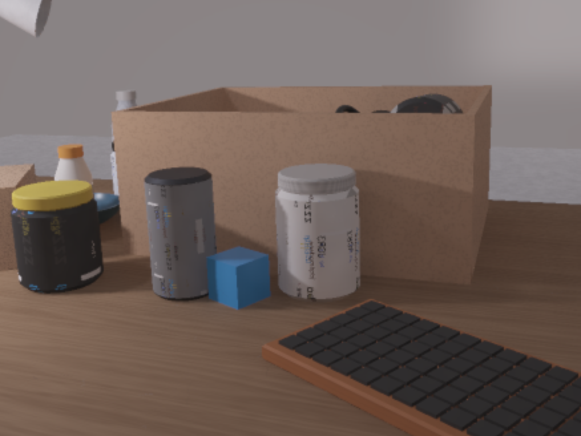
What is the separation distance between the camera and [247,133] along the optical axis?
0.722 m

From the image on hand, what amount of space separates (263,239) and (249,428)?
12.34 inches

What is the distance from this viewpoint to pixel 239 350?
0.566 m

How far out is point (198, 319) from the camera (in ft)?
2.057

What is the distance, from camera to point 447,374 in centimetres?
48.5

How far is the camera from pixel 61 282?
0.693 m

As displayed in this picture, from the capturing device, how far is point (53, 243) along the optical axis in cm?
68.1

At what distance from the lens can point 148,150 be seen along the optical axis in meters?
0.767

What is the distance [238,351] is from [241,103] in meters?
0.545

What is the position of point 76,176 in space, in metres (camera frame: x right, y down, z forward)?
(-0.261, -0.051, 0.826)

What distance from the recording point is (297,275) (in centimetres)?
64.9

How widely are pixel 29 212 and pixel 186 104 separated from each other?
1.019 feet

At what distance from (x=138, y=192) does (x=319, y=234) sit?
0.259m

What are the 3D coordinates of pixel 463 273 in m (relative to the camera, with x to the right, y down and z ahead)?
(0.172, 0.055, 0.687)

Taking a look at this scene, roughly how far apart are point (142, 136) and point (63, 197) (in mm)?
128

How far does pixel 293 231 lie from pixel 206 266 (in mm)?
95

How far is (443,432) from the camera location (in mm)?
424

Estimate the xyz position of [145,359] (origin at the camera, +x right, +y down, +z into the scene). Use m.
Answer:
(-0.117, 0.114, 0.556)
